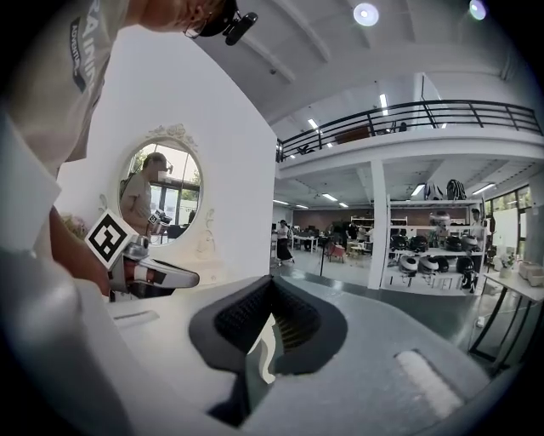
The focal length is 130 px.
Operator: Say the depth of the spot at (x=206, y=207). [inches]
Robot: 27.3 inches
Operator: Say the depth of the spot at (x=365, y=267). [inches]
Robot: 127.3 inches
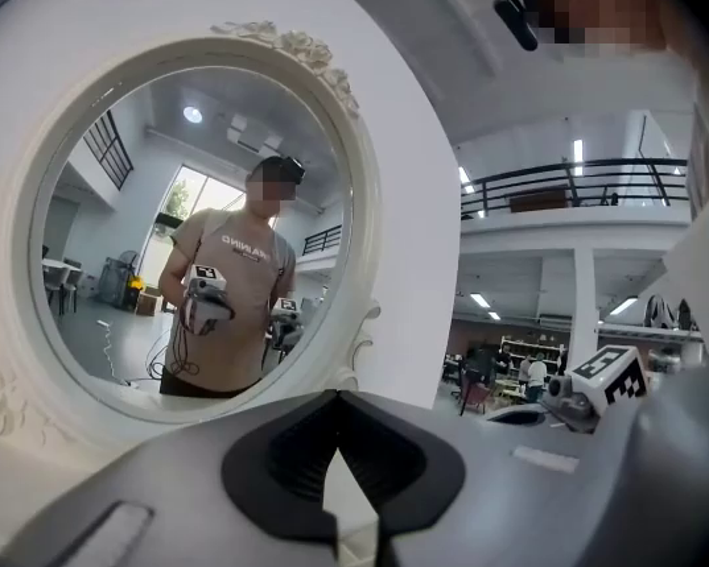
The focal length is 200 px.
Operator: Say the depth of the spot at (x=396, y=257). [inches]
Robot: 17.8 inches
Operator: Say the depth of the spot at (x=503, y=219). [inches]
Robot: 83.7 inches
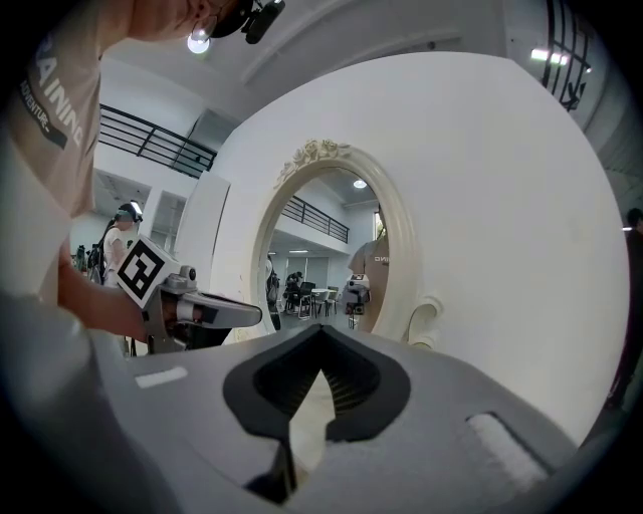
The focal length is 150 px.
Operator: Say the depth of the spot at (x=303, y=186). [inches]
Robot: 18.3 inches
Operator: Say the depth of the spot at (x=442, y=283). [inches]
Robot: 7.9 inches
